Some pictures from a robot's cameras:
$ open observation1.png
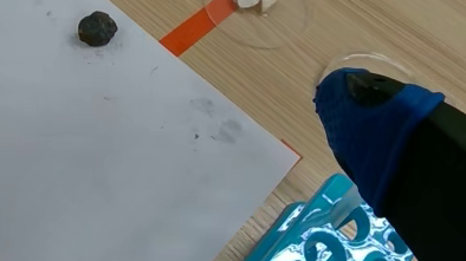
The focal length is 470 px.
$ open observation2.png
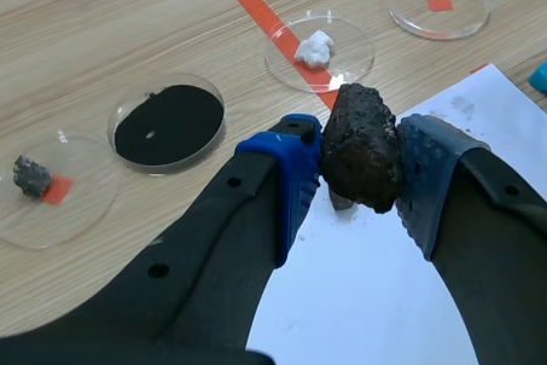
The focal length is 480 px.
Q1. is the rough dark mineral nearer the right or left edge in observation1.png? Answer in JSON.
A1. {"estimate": "left"}

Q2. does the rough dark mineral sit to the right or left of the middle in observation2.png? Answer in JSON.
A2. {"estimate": "right"}

